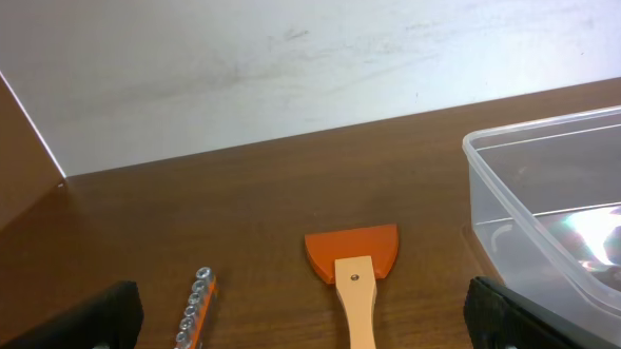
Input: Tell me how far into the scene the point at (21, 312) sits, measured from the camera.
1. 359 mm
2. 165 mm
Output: 1
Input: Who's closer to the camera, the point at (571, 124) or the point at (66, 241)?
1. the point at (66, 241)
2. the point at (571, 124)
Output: 2
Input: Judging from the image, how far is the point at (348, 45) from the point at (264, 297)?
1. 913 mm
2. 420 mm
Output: 2
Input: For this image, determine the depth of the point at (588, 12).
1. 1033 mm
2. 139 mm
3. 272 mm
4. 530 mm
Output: 4
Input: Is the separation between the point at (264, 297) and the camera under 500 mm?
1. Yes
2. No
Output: 1
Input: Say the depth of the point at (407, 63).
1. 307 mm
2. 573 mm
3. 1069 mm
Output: 2
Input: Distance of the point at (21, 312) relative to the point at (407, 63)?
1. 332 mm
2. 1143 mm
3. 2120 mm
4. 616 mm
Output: 4
